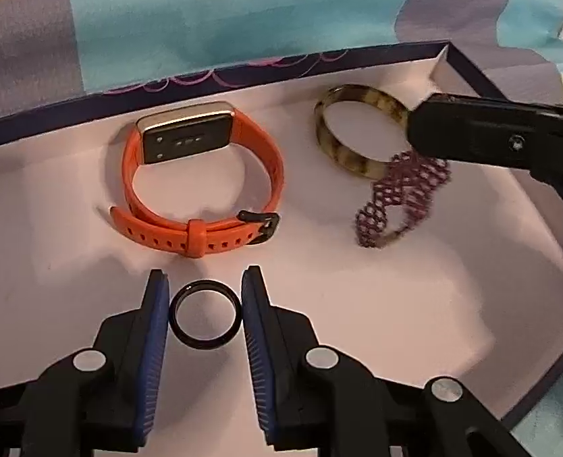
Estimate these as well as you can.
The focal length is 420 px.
Query: Determine whether point (0, 366) is located at a distance greater than 3 inches from the camera.
Result: yes
Query: what is distance between point (155, 51) and point (473, 131)
A rough figure will do.
Result: approximately 7 inches
Query: How far does the camera sit from point (233, 184)? A rough figure will do.
Result: approximately 7 inches
Query: In this picture, how far from the camera is point (343, 122)? A rough figure will do.
Result: approximately 8 inches
